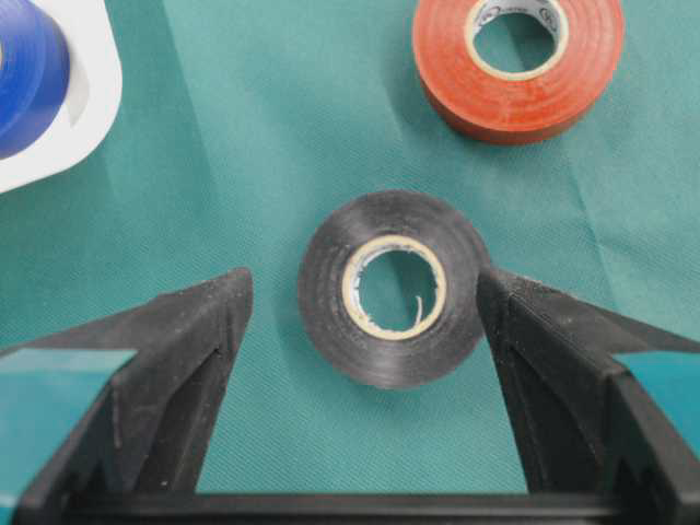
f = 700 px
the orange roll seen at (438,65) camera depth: 25 centimetres.
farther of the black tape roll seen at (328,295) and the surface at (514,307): The black tape roll seen at (328,295).
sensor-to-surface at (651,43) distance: 26 centimetres.
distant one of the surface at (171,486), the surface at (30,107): The surface at (30,107).
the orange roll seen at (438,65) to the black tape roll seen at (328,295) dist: 9 centimetres.
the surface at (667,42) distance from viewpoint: 26 centimetres.
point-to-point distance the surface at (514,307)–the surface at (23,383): 9 centimetres.
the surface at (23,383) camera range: 9 centimetres.
